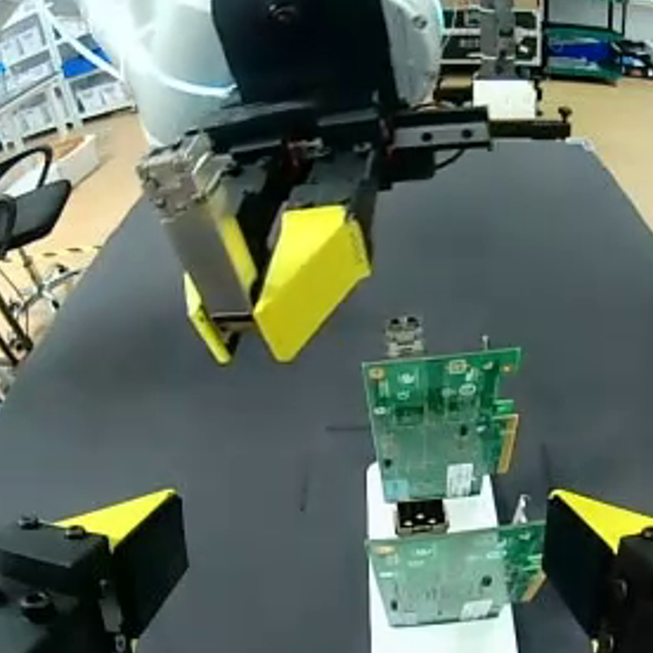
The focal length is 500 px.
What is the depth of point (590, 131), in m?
2.52
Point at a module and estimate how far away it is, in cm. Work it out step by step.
Position in the image: (443, 424)
Opposite edges: (372, 432), (516, 420)
Apparent size = √((516 − 372)² + (432 − 420)²) = 144 px
True size ≈ 6.7 cm
Depth = focal length × true size / apparent size = 500 × 6.7 / 144 = 23.3 cm
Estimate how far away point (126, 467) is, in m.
0.34
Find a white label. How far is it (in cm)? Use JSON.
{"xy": [457, 476], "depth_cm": 25.6}
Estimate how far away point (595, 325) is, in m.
0.40
